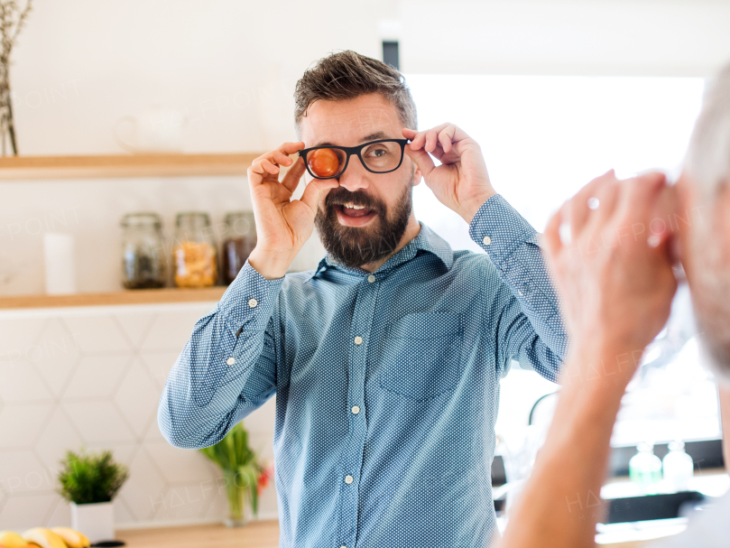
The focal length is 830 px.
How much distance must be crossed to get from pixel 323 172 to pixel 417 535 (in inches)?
26.1

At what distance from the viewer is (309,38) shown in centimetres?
279

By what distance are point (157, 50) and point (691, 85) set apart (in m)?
1.92

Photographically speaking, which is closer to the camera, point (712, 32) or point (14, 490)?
point (14, 490)

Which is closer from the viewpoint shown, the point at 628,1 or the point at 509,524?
the point at 509,524

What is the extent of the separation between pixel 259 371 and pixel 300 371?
0.08m

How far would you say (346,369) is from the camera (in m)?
1.52

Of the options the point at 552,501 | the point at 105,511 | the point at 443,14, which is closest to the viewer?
the point at 552,501

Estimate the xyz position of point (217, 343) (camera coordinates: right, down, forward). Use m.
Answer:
(-0.25, 0.12, 1.42)

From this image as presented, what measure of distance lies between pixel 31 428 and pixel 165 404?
1.29 metres

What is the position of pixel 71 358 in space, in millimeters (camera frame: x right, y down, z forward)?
(-921, 267, 2595)

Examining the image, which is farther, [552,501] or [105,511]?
[105,511]

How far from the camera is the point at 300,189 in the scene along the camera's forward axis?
2566 mm

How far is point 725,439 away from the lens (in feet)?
3.31

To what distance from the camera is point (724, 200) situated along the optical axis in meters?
0.61

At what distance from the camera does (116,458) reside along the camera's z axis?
2.60 metres

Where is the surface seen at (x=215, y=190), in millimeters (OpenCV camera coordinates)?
(-487, -268, 2721)

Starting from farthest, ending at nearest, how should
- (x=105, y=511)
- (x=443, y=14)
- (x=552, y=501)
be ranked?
(x=443, y=14), (x=105, y=511), (x=552, y=501)

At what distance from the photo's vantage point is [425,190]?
2.90 metres

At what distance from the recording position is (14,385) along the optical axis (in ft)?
8.37

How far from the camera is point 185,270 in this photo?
2.50 metres

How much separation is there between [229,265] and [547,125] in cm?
127

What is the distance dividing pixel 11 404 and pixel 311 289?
138 centimetres
